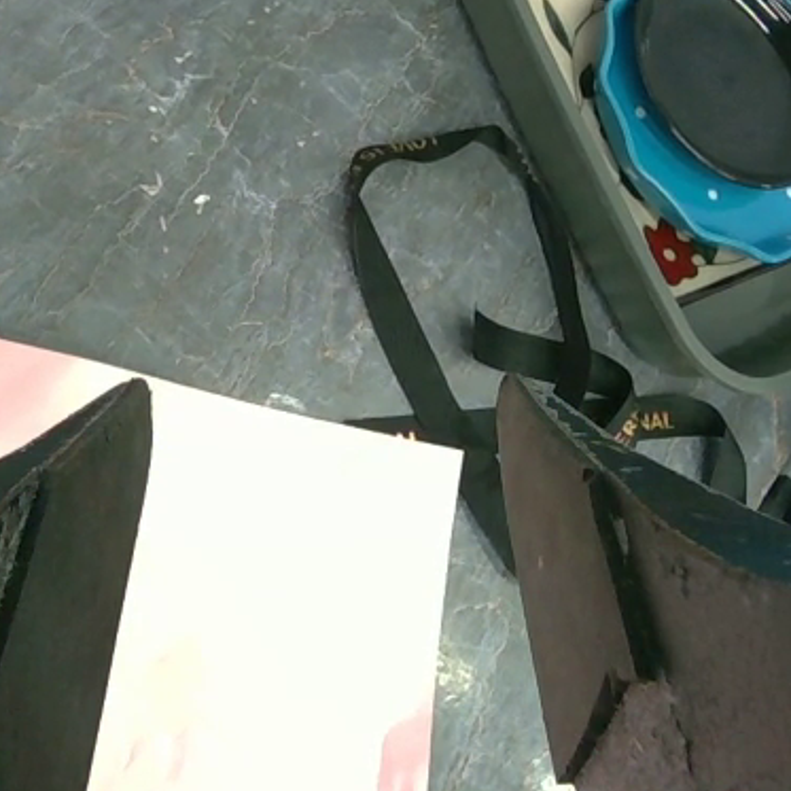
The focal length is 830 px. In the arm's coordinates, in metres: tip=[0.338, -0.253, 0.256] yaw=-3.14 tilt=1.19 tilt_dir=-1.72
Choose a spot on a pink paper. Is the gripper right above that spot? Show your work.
Pink paper: at (274, 658)
Going straight down, the gripper lands at: (139, 481)
Offset right in the image ≈ 0.065 m
Offset up in the image ≈ -0.077 m
Image right, in the arm's axes = (cos(yaw), sin(yaw)) = (cos(-3.14), sin(-3.14)) = (-1.000, -0.002)
Image up, in the arm's axes = (-sin(yaw), cos(yaw)) = (0.002, -1.000)
Move = offset right × image right + offset up × image up = 0.065 × (-1.000, -0.002) + (-0.077) × (0.002, -1.000) = (-0.065, 0.077) m
Target = tip + move = (0.338, -0.253) + (-0.065, 0.077) = (0.273, -0.176) m
Distance to move = √((-0.065)² + 0.077²) = 0.101 m
Lined up (within 0.02 m)? 0.101 ≥ 0.02, so no
